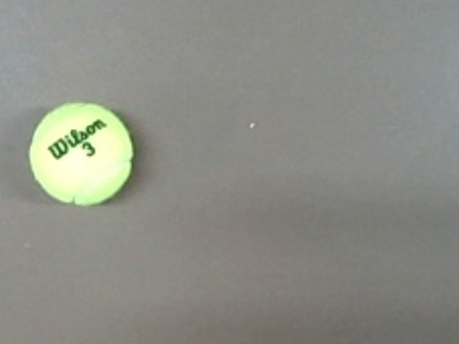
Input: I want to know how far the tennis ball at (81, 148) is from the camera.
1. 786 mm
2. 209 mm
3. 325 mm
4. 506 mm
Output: 4. 506 mm
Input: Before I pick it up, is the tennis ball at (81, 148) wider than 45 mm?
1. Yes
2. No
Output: 1. Yes
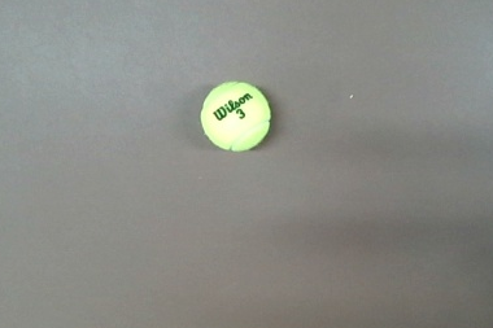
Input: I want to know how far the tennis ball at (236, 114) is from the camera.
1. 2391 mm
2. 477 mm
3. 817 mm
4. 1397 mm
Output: 2. 477 mm
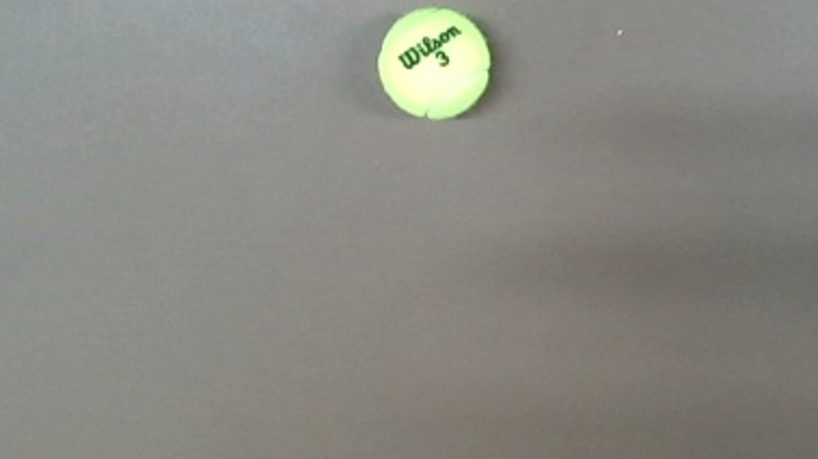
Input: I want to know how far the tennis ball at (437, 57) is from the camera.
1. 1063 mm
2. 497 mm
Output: 2. 497 mm
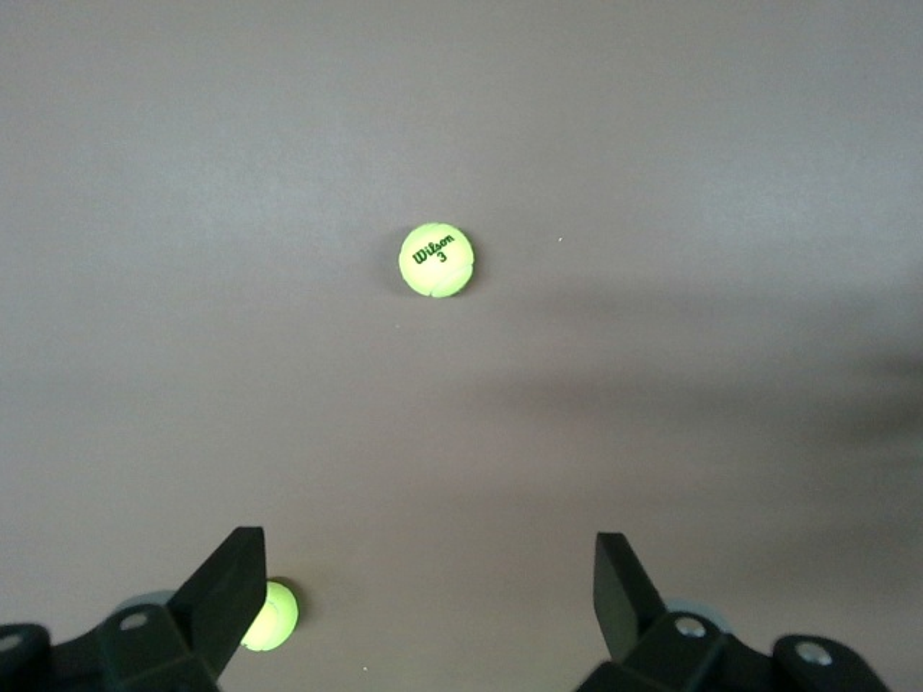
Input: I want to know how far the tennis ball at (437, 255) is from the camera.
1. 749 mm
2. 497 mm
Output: 2. 497 mm
